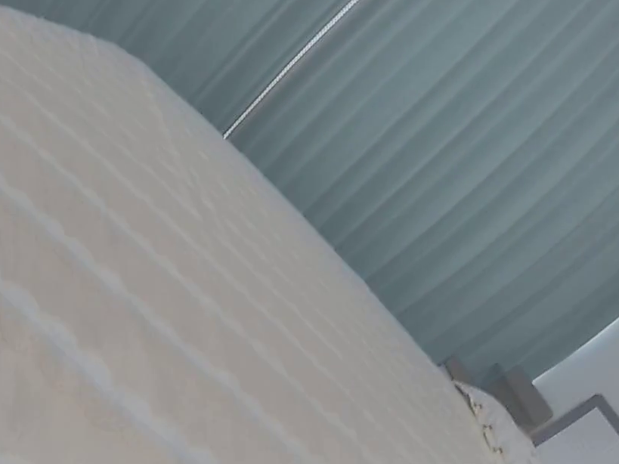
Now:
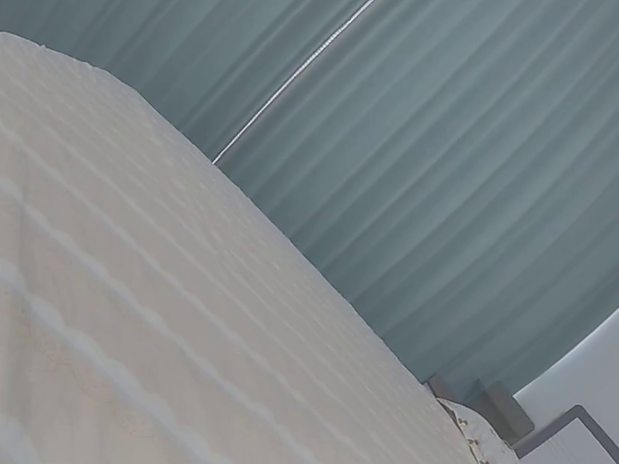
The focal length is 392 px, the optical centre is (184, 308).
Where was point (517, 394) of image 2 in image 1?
[536, 381]
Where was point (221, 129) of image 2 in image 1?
[233, 102]
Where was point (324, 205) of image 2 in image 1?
[339, 180]
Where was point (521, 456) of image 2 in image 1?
[537, 443]
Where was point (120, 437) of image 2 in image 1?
[41, 390]
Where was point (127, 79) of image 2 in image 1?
[137, 54]
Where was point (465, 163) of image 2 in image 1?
[486, 138]
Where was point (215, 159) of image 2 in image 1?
[227, 132]
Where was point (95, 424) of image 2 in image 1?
[14, 374]
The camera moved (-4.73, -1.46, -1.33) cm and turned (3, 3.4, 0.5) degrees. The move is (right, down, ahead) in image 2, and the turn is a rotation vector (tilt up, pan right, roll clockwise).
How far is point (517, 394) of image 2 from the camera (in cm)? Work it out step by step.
In image 1: (536, 381)
Lens distortion: too large to triangulate
Estimated depth ~ 155.4 cm
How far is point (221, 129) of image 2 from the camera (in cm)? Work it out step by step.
In image 1: (233, 102)
Lens distortion: too large to triangulate
Estimated depth ~ 142.5 cm
